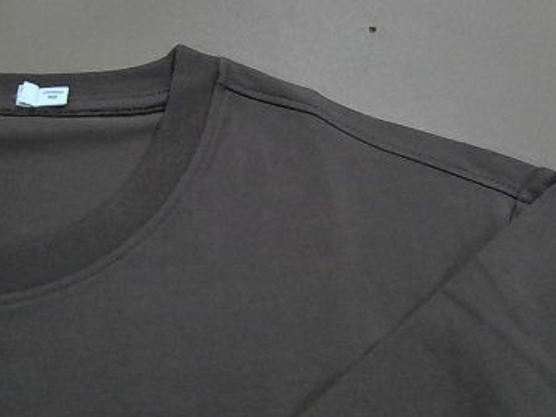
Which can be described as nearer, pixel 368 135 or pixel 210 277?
pixel 210 277

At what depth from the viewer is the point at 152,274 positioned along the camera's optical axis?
0.26m

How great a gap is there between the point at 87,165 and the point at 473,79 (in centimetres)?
17.0

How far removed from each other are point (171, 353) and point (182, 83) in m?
0.11

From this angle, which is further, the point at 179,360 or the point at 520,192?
the point at 520,192

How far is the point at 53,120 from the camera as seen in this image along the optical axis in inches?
11.23

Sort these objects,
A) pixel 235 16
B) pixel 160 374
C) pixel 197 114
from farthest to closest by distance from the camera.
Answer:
1. pixel 235 16
2. pixel 197 114
3. pixel 160 374

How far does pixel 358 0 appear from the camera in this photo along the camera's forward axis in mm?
342

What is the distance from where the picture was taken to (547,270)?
27.9 centimetres

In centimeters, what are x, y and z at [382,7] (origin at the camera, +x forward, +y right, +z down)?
(34.2, 4.9, -9.4)

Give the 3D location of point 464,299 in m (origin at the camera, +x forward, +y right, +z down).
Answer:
(0.269, 0.067, 0.033)

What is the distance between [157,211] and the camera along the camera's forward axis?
27.1 centimetres

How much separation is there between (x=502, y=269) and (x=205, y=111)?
0.13 metres

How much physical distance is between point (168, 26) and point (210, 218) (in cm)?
9.7

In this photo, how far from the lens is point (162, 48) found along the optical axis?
1.025 feet

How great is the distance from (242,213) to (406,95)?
0.09 m

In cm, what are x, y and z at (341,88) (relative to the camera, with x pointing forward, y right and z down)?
(31.3, 2.7, -5.1)

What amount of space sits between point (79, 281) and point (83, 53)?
0.10 metres

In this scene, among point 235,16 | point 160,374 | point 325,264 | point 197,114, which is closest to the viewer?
point 160,374

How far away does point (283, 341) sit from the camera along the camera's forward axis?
0.828 ft

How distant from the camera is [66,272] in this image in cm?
25.5

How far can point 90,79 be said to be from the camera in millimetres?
299
